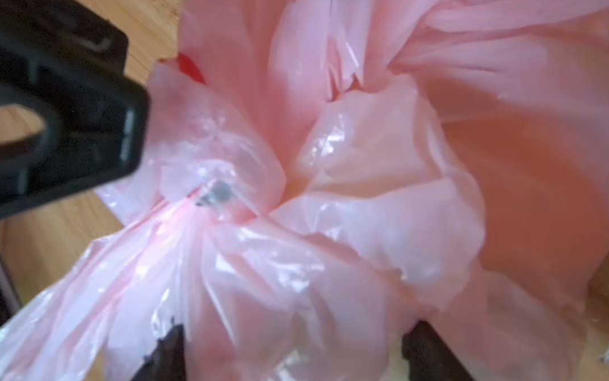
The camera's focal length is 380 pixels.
The spot at pixel (194, 226) has a depth from the camera of 0.10 m.
The spot at pixel (82, 73) is at a depth of 0.06 m.
Looking at the spot at pixel (68, 159) and the spot at pixel (375, 73), the one further back is the spot at pixel (375, 73).
From the viewpoint of this photo, the spot at pixel (603, 272) is 0.18 m away.
